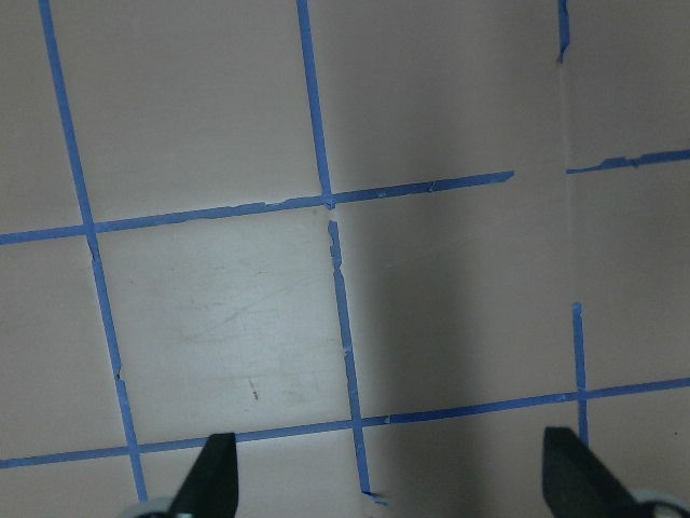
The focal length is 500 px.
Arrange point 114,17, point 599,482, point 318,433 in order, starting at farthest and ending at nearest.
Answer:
point 318,433
point 114,17
point 599,482

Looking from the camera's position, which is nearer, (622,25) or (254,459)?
(622,25)

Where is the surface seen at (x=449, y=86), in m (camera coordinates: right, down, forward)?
(0.098, -0.168, 0.484)

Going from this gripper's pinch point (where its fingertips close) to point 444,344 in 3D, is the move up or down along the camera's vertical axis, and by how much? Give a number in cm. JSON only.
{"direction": "down", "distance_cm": 3.0}

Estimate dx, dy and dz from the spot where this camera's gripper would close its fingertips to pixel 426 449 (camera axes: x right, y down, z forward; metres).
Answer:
(0.072, 0.146, 0.381)

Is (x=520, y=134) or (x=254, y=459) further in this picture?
(x=254, y=459)

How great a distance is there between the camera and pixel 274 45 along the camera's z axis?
0.476 m

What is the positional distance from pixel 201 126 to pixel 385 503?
44.2 centimetres

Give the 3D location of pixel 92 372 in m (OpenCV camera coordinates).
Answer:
(-0.268, 0.117, 0.523)

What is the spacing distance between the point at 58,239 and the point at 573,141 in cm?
52.1

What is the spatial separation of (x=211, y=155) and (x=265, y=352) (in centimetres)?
20.7

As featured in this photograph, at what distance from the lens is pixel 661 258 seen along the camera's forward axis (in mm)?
512

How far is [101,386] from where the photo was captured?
0.526m

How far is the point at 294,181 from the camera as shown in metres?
0.496

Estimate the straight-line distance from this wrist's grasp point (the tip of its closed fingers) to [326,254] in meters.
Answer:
0.355

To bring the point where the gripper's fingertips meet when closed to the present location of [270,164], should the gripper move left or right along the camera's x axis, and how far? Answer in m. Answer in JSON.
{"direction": "left", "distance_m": 0.089}

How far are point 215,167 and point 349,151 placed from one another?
0.134 meters

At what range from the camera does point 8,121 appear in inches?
19.04

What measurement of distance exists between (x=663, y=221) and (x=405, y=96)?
29.1cm

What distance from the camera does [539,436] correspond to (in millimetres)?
540

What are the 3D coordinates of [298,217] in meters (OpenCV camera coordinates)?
(-0.050, -0.044, 0.502)

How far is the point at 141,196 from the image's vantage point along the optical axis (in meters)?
0.496

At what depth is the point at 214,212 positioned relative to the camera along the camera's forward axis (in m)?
0.500

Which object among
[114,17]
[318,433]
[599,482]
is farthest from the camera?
[318,433]

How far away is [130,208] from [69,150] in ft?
0.263

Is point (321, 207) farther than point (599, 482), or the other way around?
point (321, 207)

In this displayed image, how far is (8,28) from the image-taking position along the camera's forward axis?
471 mm
